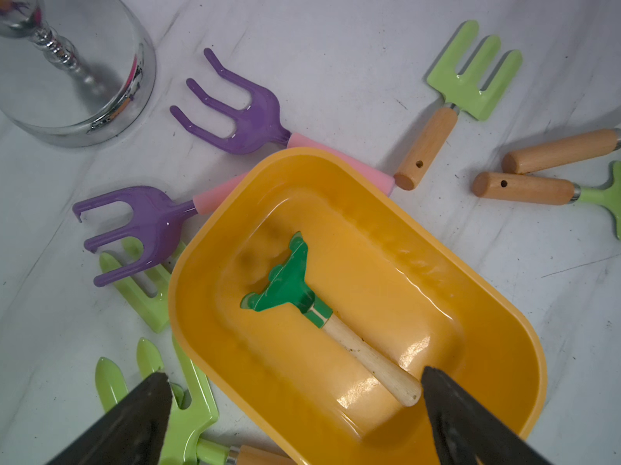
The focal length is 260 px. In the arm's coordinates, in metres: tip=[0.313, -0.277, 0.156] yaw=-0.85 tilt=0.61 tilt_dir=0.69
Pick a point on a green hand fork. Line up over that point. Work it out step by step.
Green hand fork: pixel (461, 92)
Going straight down, the gripper lands at: (284, 317)
Offset right in the image ≈ 0.169 m
Offset up in the image ≈ 0.195 m
Image right, in the arm's axes = (cos(yaw), sin(yaw)) = (cos(-0.85), sin(-0.85)) = (0.660, -0.751)
Image up, in the arm's axes = (-sin(yaw), cos(yaw)) = (0.751, 0.660)
Move = offset right · image right + offset up · image up = 0.169 · (0.660, -0.751) + 0.195 · (0.751, 0.660) = (0.258, 0.002) m
Target = tip + move = (0.313, -0.277) + (0.258, 0.002) = (0.571, -0.275) m
Length of the move = √(0.258² + 0.002²) = 0.258 m
Lined up before moving (within 0.02 m)? 0.258 ≥ 0.02, so no
